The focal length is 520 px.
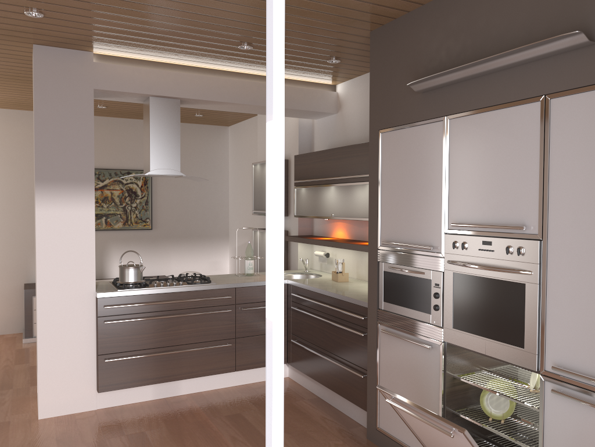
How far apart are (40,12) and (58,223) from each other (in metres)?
1.46

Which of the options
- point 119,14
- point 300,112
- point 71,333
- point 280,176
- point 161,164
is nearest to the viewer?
point 280,176

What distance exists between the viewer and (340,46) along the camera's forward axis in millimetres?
3683

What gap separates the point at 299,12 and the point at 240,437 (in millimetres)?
2749

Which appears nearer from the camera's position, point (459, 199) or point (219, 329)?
point (459, 199)

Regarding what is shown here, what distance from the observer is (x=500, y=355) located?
247 centimetres

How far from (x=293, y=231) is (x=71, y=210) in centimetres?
226

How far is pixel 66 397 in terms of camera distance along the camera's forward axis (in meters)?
3.84

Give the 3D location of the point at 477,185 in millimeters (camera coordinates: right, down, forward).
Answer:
(908, -192, 2601)

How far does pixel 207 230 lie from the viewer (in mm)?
7348

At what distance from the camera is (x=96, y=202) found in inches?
261

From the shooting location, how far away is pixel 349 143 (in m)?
4.69

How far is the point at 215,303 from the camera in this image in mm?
4274

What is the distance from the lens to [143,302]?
4.00 metres

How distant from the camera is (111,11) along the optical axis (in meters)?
3.04

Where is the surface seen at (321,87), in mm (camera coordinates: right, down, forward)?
(225, -1265, 4804)

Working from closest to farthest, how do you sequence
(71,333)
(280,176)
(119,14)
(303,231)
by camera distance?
(280,176)
(119,14)
(71,333)
(303,231)

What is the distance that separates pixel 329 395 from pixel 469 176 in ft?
7.33

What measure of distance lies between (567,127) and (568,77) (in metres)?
0.21

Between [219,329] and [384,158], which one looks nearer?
[384,158]

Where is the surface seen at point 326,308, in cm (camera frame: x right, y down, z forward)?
(23, 65, 399)

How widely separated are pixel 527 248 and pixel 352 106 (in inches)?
104

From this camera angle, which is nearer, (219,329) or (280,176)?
(280,176)
